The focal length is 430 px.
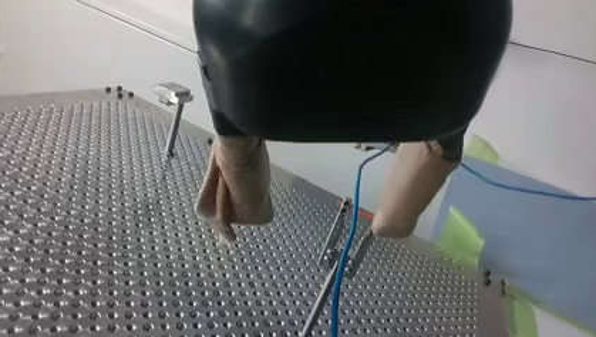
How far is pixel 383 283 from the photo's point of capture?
21.85 inches

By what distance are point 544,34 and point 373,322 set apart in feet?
3.259

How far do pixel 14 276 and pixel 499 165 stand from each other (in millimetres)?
1093

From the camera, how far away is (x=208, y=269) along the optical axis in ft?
1.530

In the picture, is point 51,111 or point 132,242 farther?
point 51,111

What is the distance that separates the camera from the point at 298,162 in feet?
4.084

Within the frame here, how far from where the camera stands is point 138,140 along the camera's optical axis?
2.300 feet

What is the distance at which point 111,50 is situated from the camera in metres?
1.434

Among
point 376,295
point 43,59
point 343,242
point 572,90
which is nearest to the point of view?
point 376,295

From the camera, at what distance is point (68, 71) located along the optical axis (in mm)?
1531

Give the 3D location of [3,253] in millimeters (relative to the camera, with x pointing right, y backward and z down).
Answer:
(-267, -393, 77)

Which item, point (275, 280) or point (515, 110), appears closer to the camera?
point (275, 280)

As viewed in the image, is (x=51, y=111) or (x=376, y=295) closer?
(x=376, y=295)

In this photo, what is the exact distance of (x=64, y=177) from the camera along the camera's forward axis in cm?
53.8

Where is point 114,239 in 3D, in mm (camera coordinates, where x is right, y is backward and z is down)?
(-195, -461, 76)

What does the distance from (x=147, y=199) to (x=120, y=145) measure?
15.3 centimetres

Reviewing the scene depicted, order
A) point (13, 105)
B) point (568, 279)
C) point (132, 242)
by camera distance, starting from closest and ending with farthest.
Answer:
point (132, 242)
point (13, 105)
point (568, 279)

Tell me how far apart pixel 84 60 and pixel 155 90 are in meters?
1.047

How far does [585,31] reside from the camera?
108.7cm

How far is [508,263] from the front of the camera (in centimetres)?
74.3

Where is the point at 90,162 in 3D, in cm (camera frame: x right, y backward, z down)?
(-28.0, -58.9, -0.7)

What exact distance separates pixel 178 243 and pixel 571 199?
103.2 cm

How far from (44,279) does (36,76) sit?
148.3 cm
